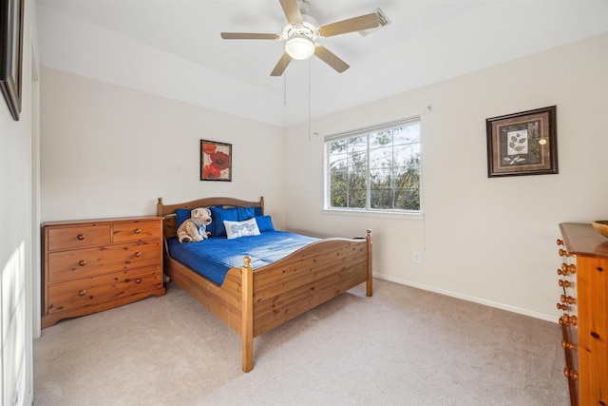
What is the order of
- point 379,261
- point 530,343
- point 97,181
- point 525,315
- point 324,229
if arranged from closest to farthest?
1. point 530,343
2. point 525,315
3. point 97,181
4. point 379,261
5. point 324,229

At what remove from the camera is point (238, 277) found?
67.7 inches

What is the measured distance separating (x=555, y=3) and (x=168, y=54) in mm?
3967

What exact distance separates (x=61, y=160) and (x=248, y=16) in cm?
239

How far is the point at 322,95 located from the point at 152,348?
12.1ft

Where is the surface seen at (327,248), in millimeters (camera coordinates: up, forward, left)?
(-418, 2281, -213)

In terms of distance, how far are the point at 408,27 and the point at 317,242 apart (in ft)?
7.85

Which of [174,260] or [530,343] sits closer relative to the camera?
[530,343]

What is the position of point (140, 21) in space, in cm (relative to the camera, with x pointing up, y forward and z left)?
(189, 259, 171)

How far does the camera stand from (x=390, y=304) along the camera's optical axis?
8.45ft

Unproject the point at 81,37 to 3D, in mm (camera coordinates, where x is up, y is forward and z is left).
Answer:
(1733, 2609, 2335)

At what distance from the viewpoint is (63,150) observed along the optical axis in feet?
8.39

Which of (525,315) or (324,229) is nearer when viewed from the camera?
(525,315)

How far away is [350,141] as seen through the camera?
3.80m

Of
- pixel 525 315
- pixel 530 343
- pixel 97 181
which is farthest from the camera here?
pixel 97 181

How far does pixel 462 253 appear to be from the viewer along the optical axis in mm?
2703

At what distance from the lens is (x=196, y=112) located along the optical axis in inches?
138

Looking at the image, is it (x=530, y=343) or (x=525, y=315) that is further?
(x=525, y=315)

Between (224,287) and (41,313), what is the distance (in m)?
1.77

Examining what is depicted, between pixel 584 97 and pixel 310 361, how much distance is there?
3.03 meters

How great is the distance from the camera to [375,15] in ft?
5.58

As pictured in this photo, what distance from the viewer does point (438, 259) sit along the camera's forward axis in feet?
9.39

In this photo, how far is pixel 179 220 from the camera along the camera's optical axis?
10.4 ft
